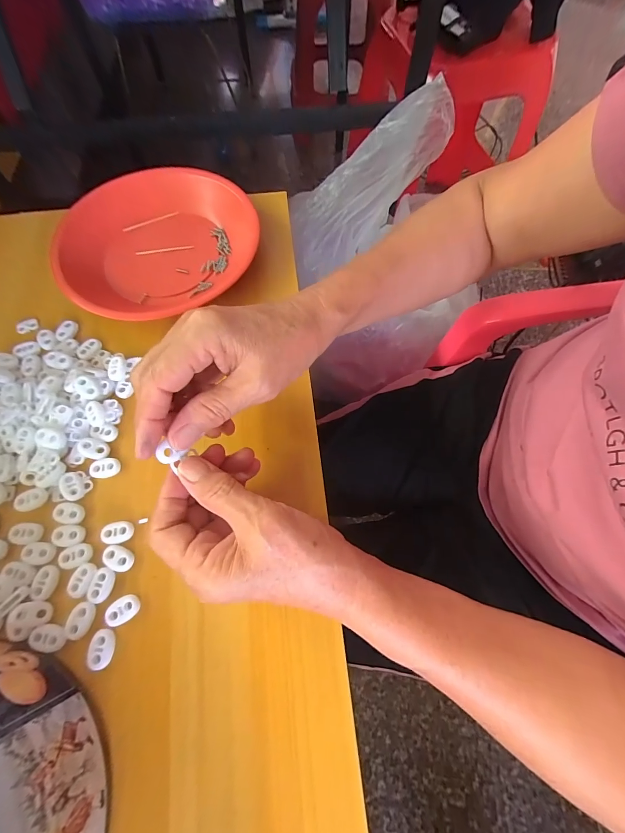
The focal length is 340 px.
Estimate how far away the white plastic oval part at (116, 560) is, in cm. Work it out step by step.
Endpoints: (101, 559), (134, 559)
True span ~ 2.3 cm
Apparent span = 134 - 101 = 33 px
Depth = focal length * true span / apparent span = 340 * 2.3 / 33 = 23.7 cm
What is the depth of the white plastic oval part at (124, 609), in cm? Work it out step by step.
Endpoints: (105, 624), (138, 598)
True span ~ 2.8 cm
Apparent span = sqrt((138 - 105)**2 + (624 - 598)**2) = 42 px
Depth = focal length * true span / apparent span = 340 * 2.8 / 42 = 22.7 cm
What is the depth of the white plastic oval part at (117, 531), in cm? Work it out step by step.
Endpoints: (100, 535), (134, 531)
True span ~ 2.5 cm
Apparent span = sqrt((134 - 100)**2 + (535 - 531)**2) = 34 px
Depth = focal length * true span / apparent span = 340 * 2.5 / 34 = 25.0 cm
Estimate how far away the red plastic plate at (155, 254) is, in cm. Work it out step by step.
Endpoints: (52, 244), (259, 244)
True span ~ 20.8 cm
Apparent span = 259 - 52 = 207 px
Depth = focal length * true span / apparent span = 340 * 20.8 / 207 = 34.2 cm
